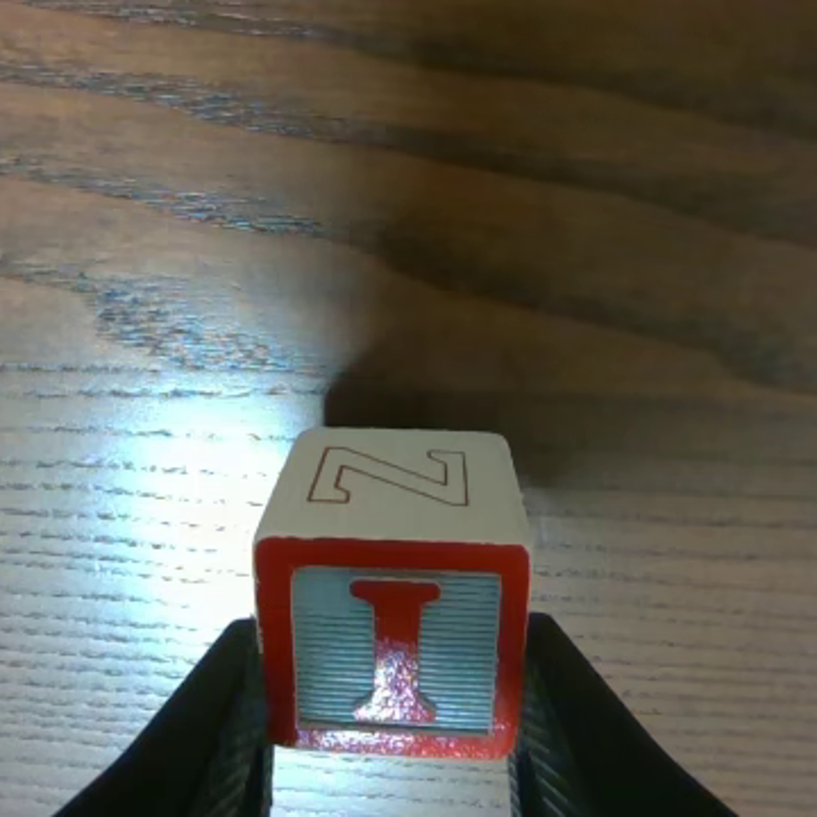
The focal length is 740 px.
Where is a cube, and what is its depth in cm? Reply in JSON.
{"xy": [393, 536], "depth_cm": 7.7}
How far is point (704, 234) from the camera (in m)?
0.102
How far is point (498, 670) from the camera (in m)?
0.080
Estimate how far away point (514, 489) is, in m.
0.088
